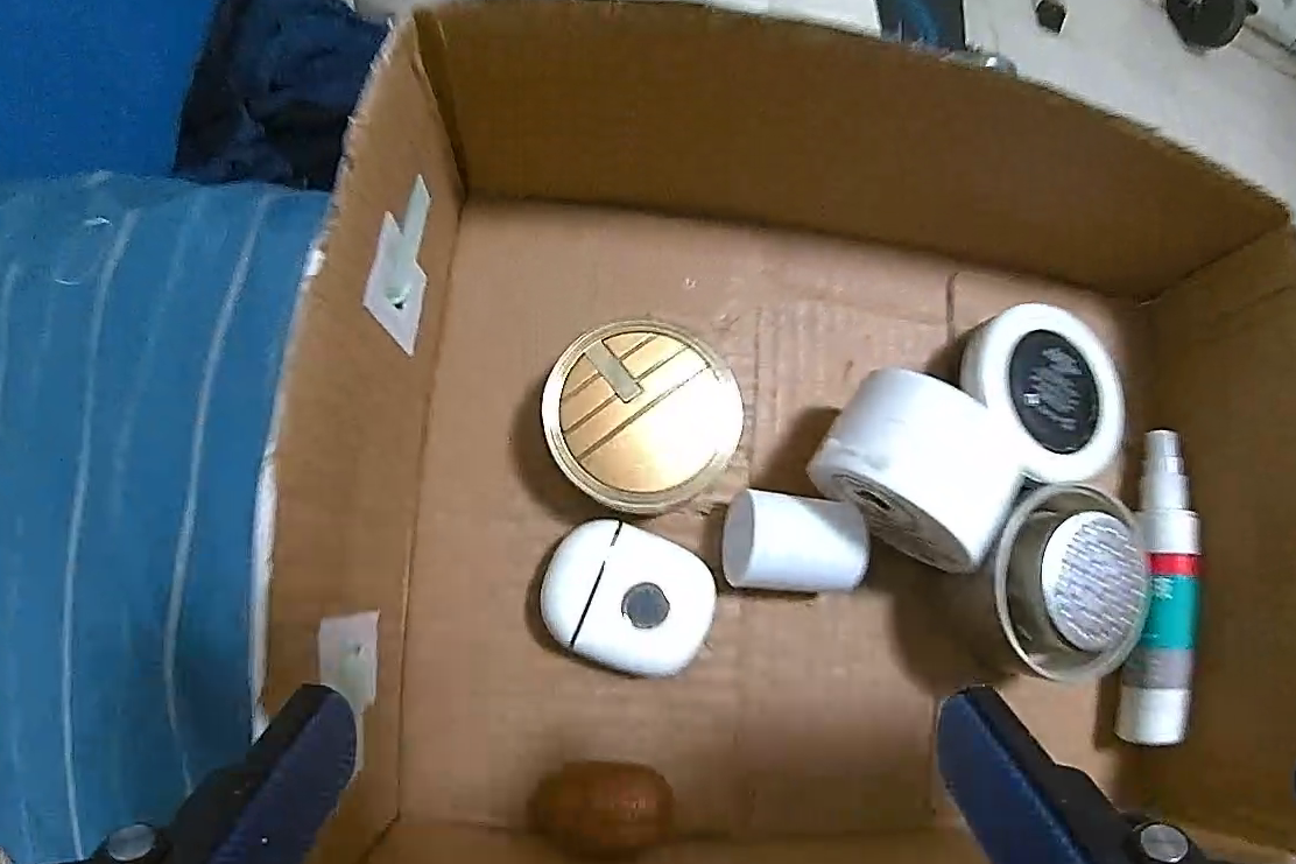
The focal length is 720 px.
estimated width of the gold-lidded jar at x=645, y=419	0.065 metres
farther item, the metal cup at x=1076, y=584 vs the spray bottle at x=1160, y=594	the spray bottle
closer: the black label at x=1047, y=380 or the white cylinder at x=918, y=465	the white cylinder
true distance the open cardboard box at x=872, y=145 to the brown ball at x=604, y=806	0.235 metres
